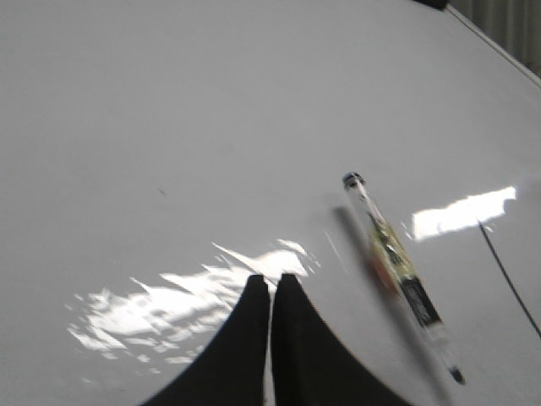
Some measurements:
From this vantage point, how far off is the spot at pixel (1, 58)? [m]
0.312 m, roughly.

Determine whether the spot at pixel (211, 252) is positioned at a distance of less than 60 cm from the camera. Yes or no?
yes

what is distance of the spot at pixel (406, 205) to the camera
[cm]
Estimated at 33.4 cm.

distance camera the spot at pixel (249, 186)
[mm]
Depth: 301 mm.

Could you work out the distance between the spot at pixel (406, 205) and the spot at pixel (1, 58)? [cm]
They're about 32.8 cm apart.

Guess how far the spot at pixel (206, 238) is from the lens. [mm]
It's about 265 mm away.

